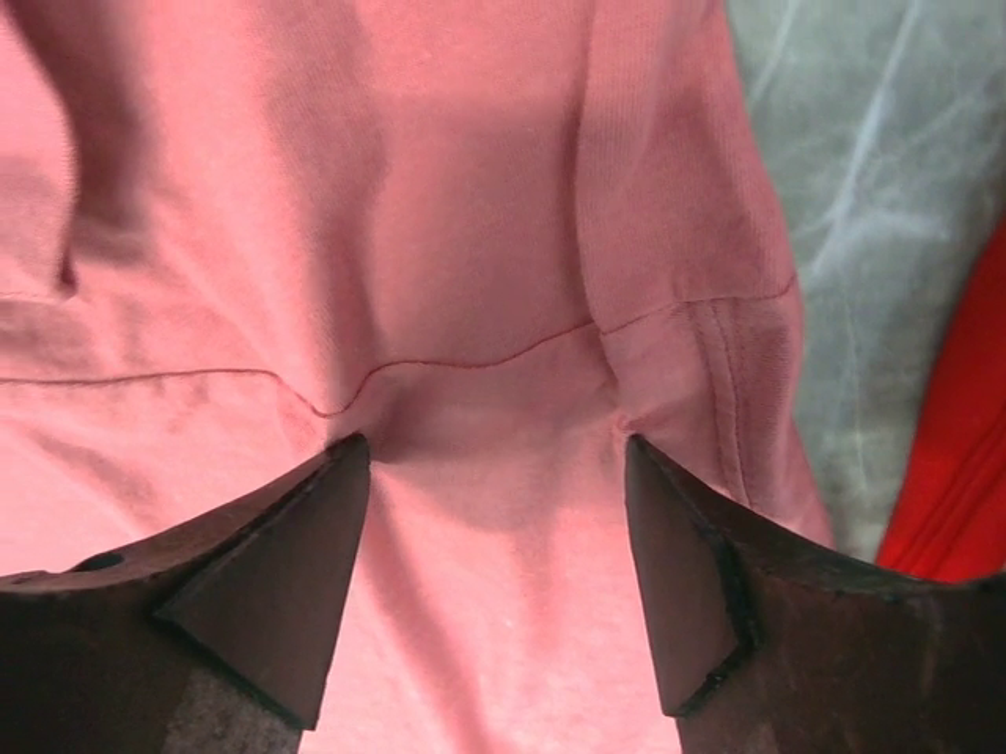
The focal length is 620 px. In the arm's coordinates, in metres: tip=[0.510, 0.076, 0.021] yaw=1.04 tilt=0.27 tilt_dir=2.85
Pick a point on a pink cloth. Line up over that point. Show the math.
Pink cloth: at (477, 234)
Where the gripper would land: (493, 450)
Error right in the picture ≈ -0.002 m
Error up in the picture ≈ 0.056 m
Picture right, in the arm's axes = (cos(yaw), sin(yaw)) = (cos(1.04), sin(1.04)) = (0.506, 0.862)
Picture up, in the arm's axes = (-sin(yaw), cos(yaw)) = (-0.862, 0.506)
Move = error right * picture right + error up * picture up = -0.002 * (0.506, 0.862) + 0.056 * (-0.862, 0.506) = (-0.049, 0.027) m
Target = tip + move = (0.510, 0.076) + (-0.049, 0.027) = (0.461, 0.103) m
Distance to move = sqrt((-0.049)^2 + 0.027^2) = 0.056 m
Lined up already (within 0.02 m)? 0.056 >= 0.02, so no
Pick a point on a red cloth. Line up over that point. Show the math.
Red cloth: at (948, 525)
Where the gripper would land: (493, 450)
Error right in the picture ≈ 0.105 m
Error up in the picture ≈ -0.008 m
Picture right, in the arm's axes = (cos(yaw), sin(yaw)) = (cos(1.04), sin(1.04)) = (0.506, 0.862)
Picture up, in the arm's axes = (-sin(yaw), cos(yaw)) = (-0.862, 0.506)
Move = error right * picture right + error up * picture up = 0.105 * (0.506, 0.862) + (-0.008) * (-0.862, 0.506) = (0.060, 0.086) m
Target = tip + move = (0.510, 0.076) + (0.060, 0.086) = (0.570, 0.162) m
Distance to move = sqrt(0.060^2 + 0.086^2) = 0.105 m
Lined up already (within 0.02 m)? 0.105 >= 0.02, so no
